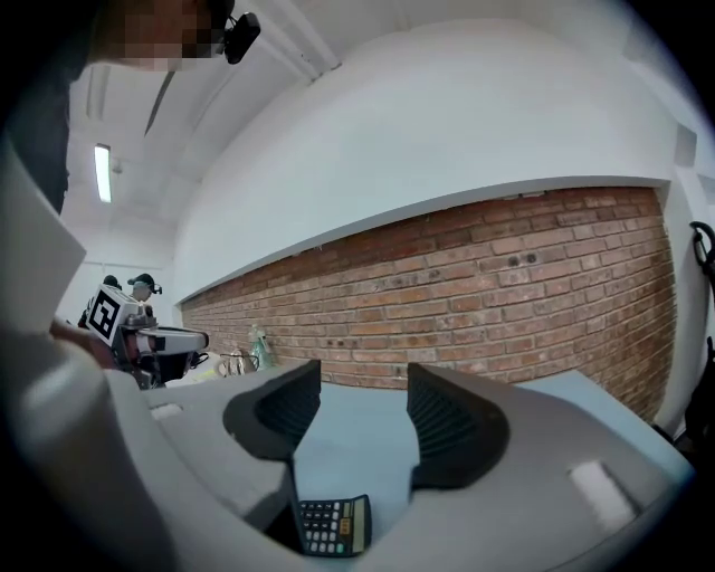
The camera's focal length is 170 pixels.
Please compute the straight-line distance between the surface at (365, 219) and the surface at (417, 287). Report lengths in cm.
Best guess: 30.2 cm.

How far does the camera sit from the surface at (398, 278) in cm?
Maybe 63.1 cm.

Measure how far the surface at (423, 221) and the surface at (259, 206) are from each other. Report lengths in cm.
It's about 86.0 cm.

